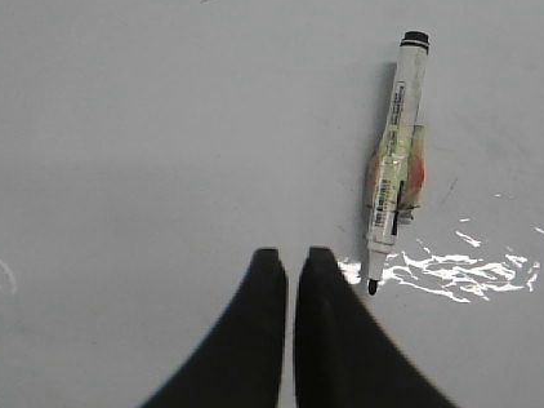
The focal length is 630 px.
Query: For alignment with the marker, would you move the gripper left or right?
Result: right
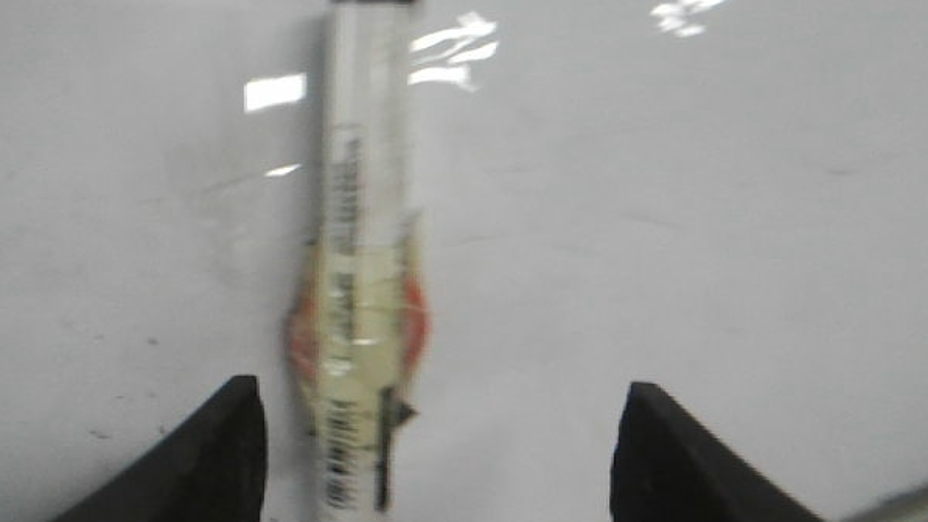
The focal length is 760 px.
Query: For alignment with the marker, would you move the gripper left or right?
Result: left
